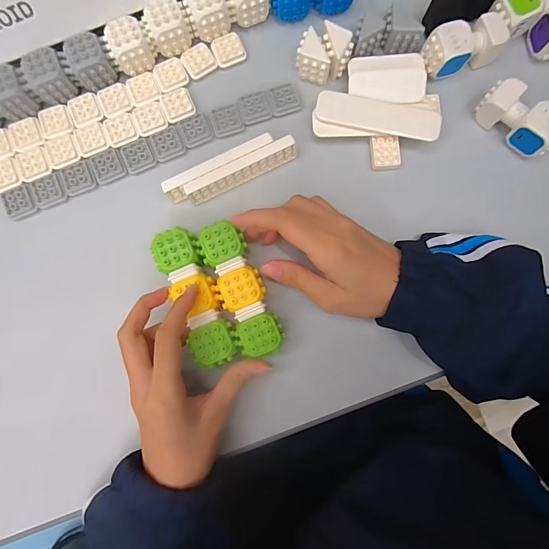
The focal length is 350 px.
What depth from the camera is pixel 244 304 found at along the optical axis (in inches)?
10.87

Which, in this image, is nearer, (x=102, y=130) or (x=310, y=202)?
(x=310, y=202)

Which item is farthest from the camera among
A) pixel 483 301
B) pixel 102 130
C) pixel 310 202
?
pixel 102 130

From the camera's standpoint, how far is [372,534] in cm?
22.2

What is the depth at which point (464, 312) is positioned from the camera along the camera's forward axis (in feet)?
0.80

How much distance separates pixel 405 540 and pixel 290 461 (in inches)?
3.91

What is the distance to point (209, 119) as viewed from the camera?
31.8 cm

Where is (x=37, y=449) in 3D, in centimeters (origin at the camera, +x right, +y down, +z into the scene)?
(-22.7, 16.8, 33.0)

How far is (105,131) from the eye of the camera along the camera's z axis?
318mm

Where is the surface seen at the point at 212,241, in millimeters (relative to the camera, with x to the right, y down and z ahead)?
(-49, -26, 279)

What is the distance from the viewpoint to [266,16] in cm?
32.4

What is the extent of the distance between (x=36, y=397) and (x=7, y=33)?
32.2cm

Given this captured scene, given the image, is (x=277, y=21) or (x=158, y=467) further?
(x=277, y=21)

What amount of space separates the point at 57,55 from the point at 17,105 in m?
0.06

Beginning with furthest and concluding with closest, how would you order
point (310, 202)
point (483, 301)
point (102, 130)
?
point (102, 130) → point (310, 202) → point (483, 301)

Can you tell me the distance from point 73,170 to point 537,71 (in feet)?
1.43

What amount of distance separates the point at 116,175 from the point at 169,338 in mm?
168

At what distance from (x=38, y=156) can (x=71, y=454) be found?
0.955ft

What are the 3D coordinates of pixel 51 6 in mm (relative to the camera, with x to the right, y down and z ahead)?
(-181, -218, 290)

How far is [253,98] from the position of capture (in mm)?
319

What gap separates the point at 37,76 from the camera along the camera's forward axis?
0.973ft

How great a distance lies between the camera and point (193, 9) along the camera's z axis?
0.997 feet

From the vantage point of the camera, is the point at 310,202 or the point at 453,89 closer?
the point at 310,202
